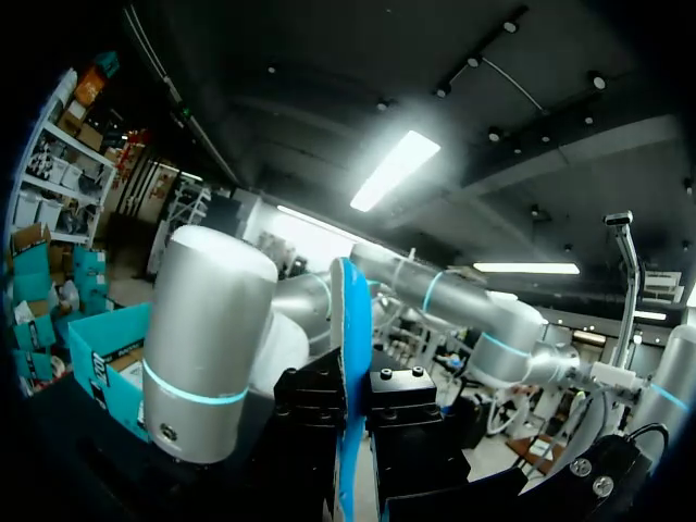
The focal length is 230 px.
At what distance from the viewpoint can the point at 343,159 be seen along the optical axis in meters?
3.069

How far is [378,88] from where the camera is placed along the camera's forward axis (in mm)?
1717

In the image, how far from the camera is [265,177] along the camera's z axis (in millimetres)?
4362

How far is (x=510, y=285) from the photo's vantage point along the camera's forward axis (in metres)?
4.552

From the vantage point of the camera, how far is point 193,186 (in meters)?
3.595

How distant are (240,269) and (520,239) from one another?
387.5 centimetres

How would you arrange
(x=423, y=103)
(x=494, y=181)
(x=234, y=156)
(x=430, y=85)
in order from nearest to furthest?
1. (x=430, y=85)
2. (x=423, y=103)
3. (x=494, y=181)
4. (x=234, y=156)

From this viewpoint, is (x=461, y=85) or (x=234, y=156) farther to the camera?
(x=234, y=156)

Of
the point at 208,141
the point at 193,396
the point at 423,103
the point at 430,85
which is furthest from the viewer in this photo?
the point at 208,141

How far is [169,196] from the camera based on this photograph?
11.157 feet

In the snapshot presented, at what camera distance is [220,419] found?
0.394 ft

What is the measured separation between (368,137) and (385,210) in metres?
1.868

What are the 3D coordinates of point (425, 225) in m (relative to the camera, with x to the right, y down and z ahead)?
(1.333, -0.782, 4.131)

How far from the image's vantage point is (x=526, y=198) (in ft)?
7.597

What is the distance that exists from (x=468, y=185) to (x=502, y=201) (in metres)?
0.835

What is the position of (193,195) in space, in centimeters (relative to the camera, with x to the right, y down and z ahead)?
(-327.3, -146.2, 364.8)

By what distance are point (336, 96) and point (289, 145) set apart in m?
1.403

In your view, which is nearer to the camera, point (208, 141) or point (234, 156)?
point (208, 141)

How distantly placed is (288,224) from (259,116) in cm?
249.4

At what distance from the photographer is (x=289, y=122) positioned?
2.559m

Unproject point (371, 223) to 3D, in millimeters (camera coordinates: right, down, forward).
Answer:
(345, -906, 4689)

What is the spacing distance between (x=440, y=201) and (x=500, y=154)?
125.7 centimetres

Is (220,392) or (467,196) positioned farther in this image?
(467,196)
